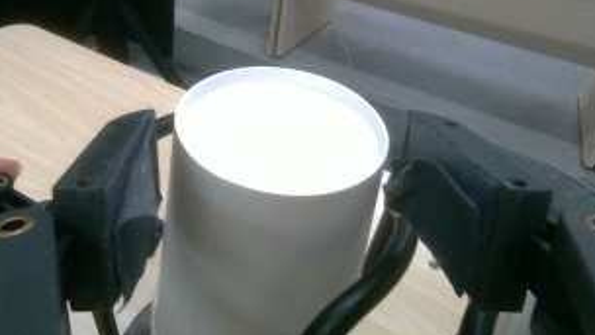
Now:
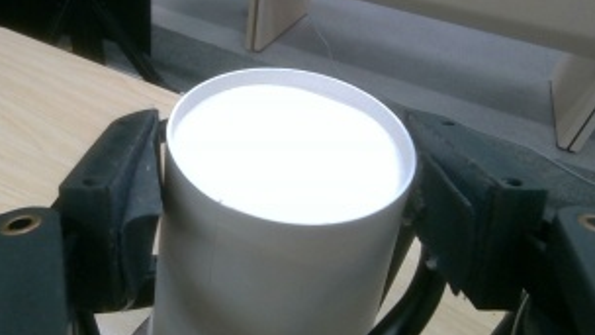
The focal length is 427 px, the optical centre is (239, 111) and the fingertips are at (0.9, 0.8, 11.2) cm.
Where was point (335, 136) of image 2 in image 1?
[322, 130]
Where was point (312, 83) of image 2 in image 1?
[307, 81]
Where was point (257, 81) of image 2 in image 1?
[258, 78]
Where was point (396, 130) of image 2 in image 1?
[375, 121]
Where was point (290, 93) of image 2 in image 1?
[286, 92]
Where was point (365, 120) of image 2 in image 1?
[351, 114]
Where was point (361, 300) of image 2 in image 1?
[334, 273]
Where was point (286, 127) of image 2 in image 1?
[279, 121]
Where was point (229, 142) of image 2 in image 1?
[227, 131]
